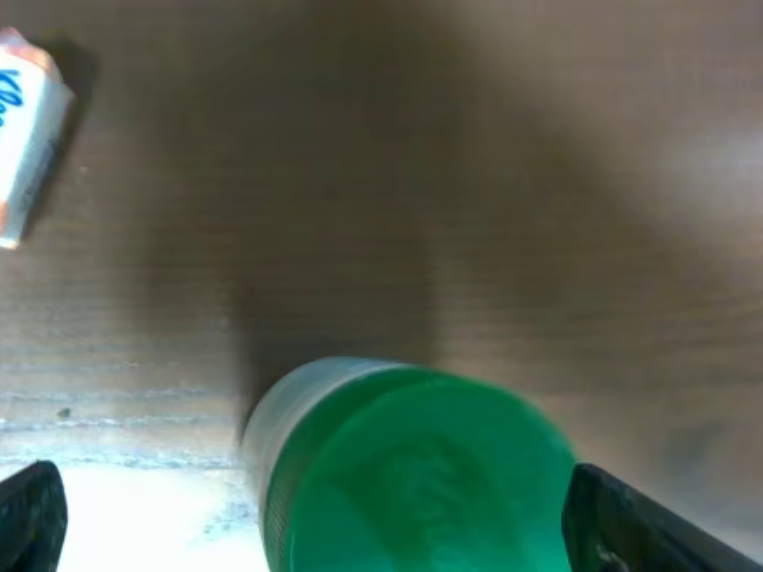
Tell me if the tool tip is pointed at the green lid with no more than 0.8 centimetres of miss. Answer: no
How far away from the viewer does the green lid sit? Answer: Maybe 10.1 centimetres.
